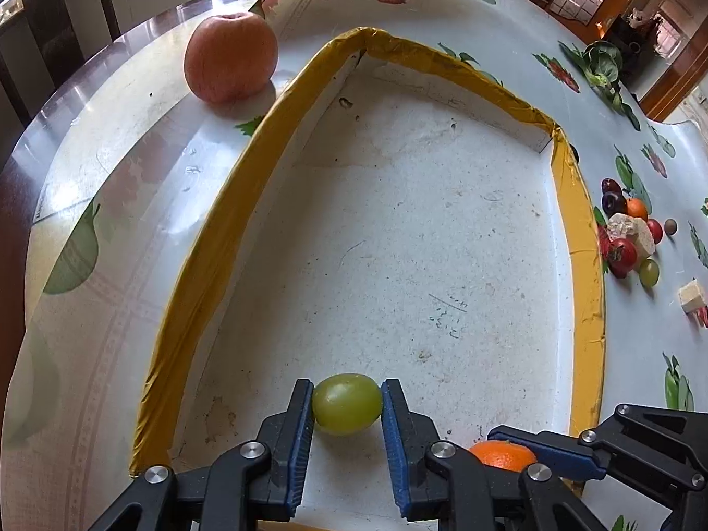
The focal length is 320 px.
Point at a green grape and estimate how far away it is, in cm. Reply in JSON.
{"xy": [347, 403], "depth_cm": 10.8}
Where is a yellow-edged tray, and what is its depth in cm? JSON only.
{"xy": [584, 256], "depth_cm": 15.6}
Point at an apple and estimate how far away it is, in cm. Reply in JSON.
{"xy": [231, 58], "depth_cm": 15.0}
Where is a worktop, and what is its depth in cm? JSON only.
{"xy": [118, 236], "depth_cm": 12.8}
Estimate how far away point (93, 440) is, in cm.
9.6
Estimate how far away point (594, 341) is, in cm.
13.3
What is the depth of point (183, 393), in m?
0.110
